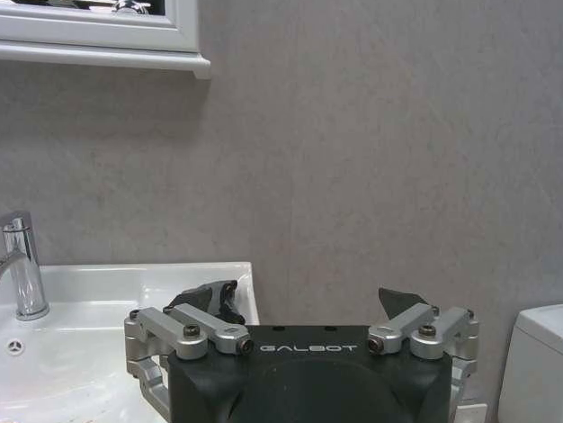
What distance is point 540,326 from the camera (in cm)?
76.7

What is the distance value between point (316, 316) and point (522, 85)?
0.66 m

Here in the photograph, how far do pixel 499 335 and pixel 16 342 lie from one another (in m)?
1.01

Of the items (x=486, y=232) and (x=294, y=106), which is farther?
(x=486, y=232)

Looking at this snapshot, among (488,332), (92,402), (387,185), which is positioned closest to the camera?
(92,402)

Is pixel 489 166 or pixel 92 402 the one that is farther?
pixel 489 166

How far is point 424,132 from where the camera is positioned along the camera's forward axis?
28.04 inches

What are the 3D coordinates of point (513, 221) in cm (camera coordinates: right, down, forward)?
(52.5, 2.4, 78.3)

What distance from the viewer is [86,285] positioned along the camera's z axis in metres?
0.66

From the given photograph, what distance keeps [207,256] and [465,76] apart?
63.7cm

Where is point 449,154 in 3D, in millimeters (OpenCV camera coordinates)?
(351, -120, 729)

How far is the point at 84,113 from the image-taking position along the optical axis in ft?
2.01

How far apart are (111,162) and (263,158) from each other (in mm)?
286

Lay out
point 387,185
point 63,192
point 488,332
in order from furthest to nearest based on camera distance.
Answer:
point 488,332, point 387,185, point 63,192

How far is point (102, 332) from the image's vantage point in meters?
0.58

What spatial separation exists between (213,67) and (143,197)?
0.28 metres

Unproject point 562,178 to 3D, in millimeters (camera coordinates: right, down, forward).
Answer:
(629, -73, 775)

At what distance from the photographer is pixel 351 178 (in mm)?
719

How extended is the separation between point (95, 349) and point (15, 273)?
0.18 meters

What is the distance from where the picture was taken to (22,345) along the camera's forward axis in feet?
1.83

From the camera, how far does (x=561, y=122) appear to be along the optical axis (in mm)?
746

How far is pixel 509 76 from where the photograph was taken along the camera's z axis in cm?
70.8

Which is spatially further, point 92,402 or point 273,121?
point 273,121
